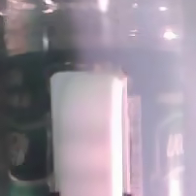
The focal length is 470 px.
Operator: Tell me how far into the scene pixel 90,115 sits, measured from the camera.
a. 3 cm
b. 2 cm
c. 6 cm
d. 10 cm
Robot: d
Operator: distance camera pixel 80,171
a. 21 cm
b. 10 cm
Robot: b
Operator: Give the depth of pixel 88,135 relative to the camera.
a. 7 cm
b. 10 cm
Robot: b
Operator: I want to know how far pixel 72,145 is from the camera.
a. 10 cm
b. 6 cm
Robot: a
